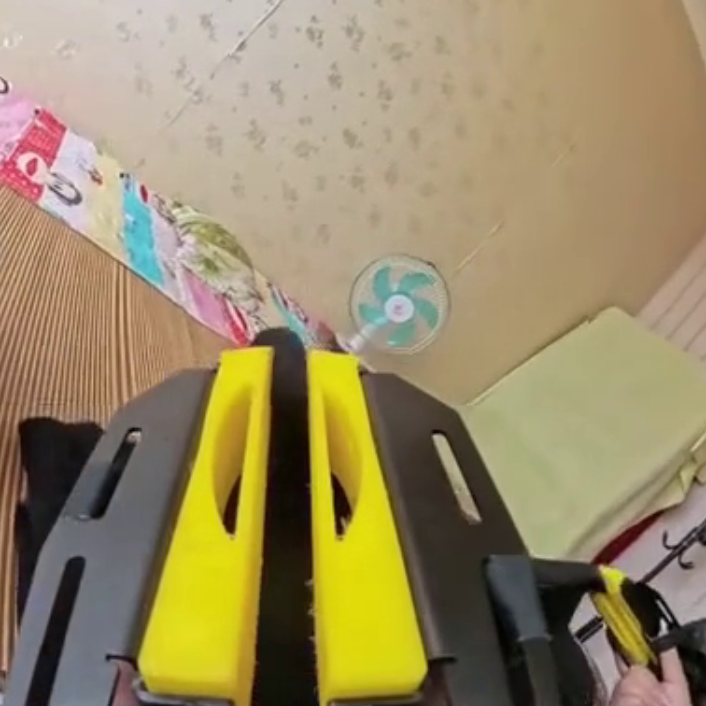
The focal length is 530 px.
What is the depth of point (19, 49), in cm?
133.8
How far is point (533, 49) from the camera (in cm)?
176.6
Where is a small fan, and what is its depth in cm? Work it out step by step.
Pixel: (398, 305)
Edge pixels: (397, 254), (397, 352)
Size in the image = 352 − 254 = 98 px
True size ≈ 36.7 cm
Distance from the camera = focal length × true size ÷ size in the image = 530 × 36.7 ÷ 98 = 198.5 cm
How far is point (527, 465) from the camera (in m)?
2.42
